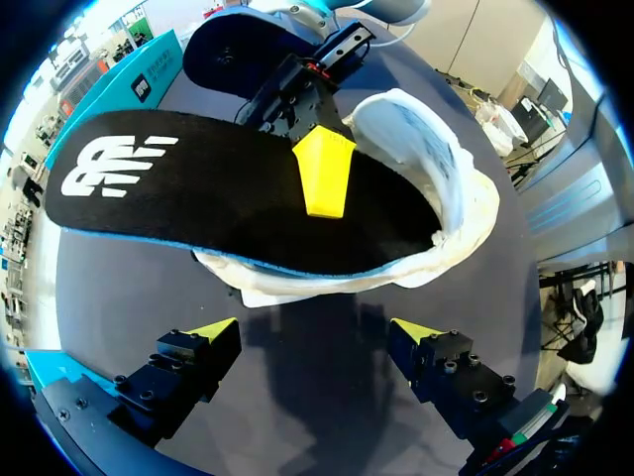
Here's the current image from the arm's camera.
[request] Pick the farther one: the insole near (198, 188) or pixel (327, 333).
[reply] pixel (327, 333)
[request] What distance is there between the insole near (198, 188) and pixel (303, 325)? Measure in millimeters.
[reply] 153
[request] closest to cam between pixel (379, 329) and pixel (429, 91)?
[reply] pixel (379, 329)
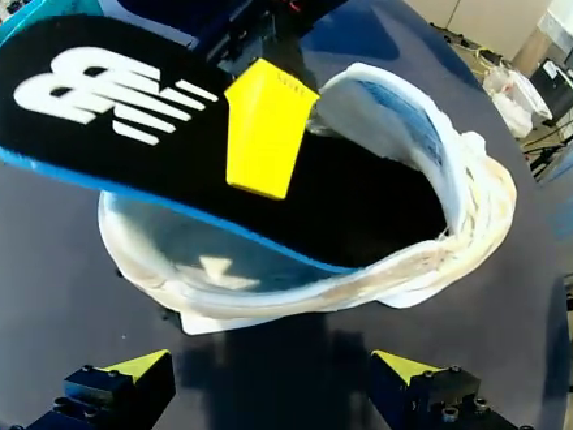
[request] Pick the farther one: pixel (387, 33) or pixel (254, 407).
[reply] pixel (387, 33)
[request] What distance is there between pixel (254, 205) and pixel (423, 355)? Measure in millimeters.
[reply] 181
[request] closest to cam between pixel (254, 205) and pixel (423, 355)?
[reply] pixel (254, 205)
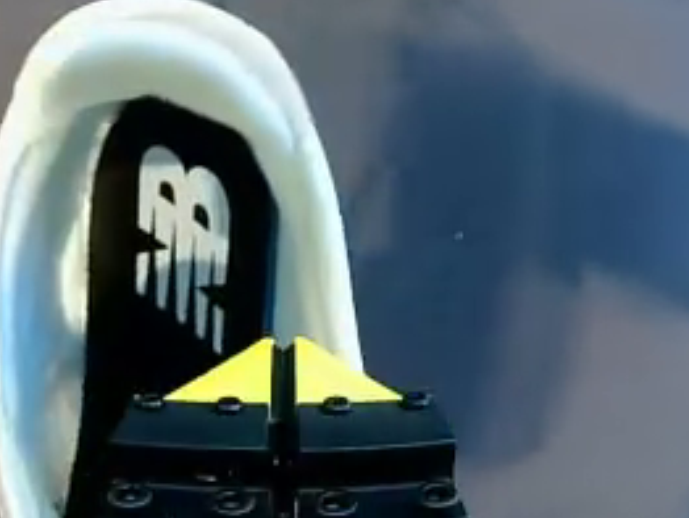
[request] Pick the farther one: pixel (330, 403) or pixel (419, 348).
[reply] pixel (419, 348)
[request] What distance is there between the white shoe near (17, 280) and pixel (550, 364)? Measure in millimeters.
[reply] 224
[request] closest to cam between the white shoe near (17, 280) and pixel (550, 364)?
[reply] white shoe near (17, 280)
